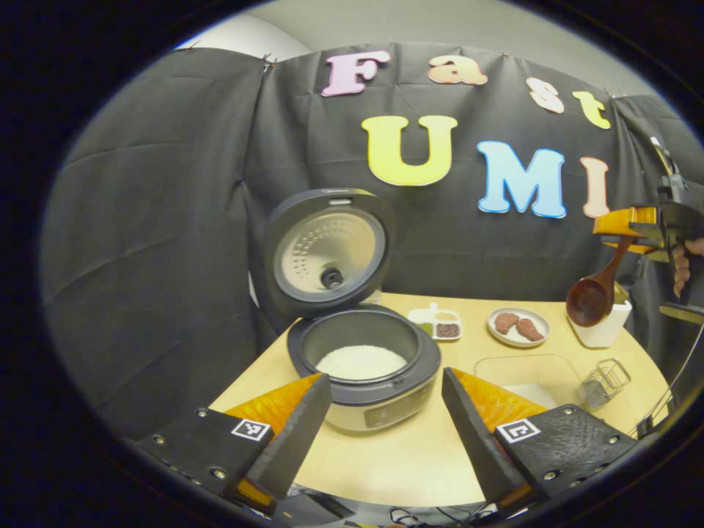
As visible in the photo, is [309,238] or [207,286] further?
[207,286]

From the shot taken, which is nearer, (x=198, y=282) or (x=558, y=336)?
(x=558, y=336)

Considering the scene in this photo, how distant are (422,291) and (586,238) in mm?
846

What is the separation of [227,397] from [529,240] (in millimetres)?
1165

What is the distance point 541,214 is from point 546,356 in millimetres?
631

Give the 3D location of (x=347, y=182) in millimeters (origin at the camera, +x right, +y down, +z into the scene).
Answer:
(-24, -355, 860)

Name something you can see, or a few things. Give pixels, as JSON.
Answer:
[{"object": "small wire basket", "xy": [605, 380]}, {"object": "white chopstick holder", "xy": [603, 323]}, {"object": "round wooden table", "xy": [416, 455]}, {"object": "rice cooker", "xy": [362, 364]}, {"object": "dark wooden spoon", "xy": [595, 290]}]

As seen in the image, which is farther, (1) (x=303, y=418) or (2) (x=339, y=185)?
(2) (x=339, y=185)

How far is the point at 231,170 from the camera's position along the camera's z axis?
0.831m

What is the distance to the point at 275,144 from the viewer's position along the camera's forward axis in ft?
2.780

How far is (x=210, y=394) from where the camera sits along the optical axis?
0.716m

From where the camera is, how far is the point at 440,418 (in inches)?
13.41

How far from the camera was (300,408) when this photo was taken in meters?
0.094

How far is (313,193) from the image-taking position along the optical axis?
0.320m

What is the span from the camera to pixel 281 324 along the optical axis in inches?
45.59

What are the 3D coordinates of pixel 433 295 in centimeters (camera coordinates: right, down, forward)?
(33.3, 14.7, 91.9)

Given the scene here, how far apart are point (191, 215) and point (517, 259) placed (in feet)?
4.221

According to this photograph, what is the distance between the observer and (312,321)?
0.443 meters
